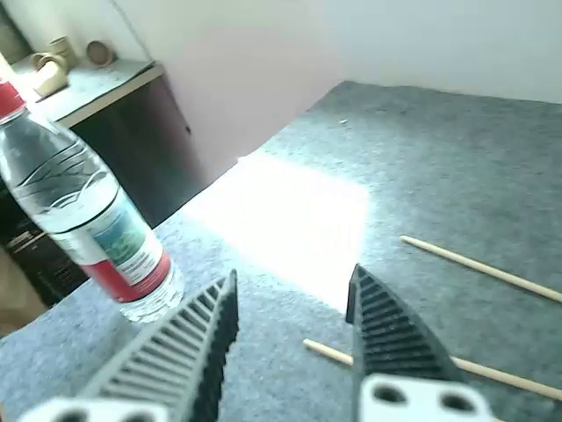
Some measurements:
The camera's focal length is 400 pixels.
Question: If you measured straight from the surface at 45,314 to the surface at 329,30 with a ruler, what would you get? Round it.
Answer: 57 cm

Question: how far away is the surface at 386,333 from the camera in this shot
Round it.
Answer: 10 cm

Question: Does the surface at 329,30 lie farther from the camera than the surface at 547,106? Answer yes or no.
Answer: yes

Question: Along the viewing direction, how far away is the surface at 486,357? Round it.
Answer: 26 cm

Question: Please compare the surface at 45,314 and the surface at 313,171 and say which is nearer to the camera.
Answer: the surface at 45,314

